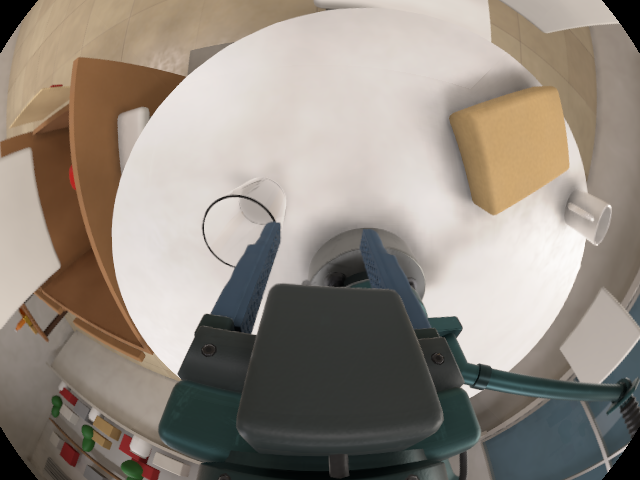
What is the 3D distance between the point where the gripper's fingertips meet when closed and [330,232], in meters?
0.098

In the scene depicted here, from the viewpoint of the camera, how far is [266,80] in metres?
0.186

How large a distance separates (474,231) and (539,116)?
0.598ft

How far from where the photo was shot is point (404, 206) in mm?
248

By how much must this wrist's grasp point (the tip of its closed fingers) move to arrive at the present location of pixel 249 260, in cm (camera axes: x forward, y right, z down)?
(-5.6, -3.8, 1.4)

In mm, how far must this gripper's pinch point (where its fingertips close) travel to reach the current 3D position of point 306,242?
106

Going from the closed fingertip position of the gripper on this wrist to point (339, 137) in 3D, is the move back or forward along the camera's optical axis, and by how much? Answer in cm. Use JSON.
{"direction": "forward", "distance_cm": 4.6}

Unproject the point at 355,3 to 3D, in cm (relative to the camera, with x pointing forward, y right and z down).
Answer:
(27.2, 7.4, -49.3)

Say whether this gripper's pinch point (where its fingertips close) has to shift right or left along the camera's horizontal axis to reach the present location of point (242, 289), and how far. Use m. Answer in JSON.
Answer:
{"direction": "left", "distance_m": 0.035}

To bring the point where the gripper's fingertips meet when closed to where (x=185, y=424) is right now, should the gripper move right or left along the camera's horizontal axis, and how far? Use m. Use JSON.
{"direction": "left", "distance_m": 0.031}

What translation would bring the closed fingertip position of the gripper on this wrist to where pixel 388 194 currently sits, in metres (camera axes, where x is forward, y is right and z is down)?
(0.074, 0.077, -0.048)

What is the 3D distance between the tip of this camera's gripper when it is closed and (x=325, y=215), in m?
0.091

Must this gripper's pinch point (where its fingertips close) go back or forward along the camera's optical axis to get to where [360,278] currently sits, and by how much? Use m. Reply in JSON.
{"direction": "forward", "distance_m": 0.058}

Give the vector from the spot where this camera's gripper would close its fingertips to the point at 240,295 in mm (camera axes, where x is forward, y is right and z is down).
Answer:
(-80, -35, 27)

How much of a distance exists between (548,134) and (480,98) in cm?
9.9

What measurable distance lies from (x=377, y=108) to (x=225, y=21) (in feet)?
3.411

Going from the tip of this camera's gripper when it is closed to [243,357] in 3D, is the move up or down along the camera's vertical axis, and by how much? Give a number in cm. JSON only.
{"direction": "down", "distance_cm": 3.5}

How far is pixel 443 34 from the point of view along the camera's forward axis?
14.7 cm

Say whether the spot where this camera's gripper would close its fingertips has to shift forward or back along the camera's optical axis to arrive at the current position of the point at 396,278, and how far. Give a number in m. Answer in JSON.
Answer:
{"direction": "back", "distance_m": 0.060}

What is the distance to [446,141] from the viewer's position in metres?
0.209
